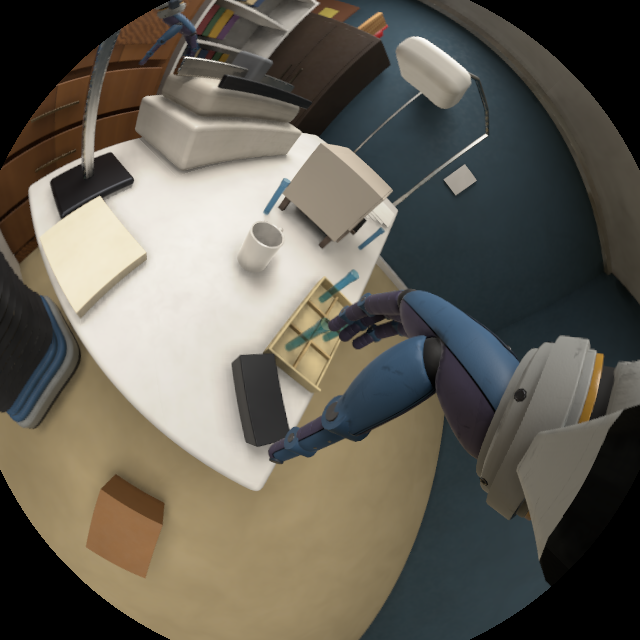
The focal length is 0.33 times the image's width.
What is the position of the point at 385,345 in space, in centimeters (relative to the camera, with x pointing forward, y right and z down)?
(190.5, 60.9, 23.7)

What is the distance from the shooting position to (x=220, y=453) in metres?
0.25

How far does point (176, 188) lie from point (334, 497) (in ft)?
5.34

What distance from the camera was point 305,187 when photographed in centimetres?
46.9

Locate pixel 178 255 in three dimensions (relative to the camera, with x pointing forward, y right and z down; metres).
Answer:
(0.322, -0.263, -0.120)

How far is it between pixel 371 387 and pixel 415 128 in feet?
7.91

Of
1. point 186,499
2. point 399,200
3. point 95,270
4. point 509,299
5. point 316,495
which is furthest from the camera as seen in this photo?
point 509,299

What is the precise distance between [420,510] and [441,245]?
281.9 centimetres

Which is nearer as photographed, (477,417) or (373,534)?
(477,417)

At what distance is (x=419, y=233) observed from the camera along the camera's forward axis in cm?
204.3

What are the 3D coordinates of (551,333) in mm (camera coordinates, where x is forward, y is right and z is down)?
(1436, 2747, 160)

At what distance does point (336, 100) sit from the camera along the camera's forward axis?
1.14m

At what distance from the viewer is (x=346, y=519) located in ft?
3.16

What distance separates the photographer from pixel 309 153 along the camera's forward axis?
0.92 meters

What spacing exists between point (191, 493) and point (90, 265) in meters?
1.01

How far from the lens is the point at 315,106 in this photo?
3.560 feet

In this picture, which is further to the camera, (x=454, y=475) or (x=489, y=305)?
(x=489, y=305)

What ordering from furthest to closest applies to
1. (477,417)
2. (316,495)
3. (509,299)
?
(509,299)
(316,495)
(477,417)

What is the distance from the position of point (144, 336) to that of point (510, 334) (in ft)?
10.91

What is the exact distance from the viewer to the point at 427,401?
2.02 meters

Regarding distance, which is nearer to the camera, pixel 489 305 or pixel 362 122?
pixel 362 122

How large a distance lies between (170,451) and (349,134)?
9.378 feet

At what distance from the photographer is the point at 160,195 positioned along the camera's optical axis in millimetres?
329
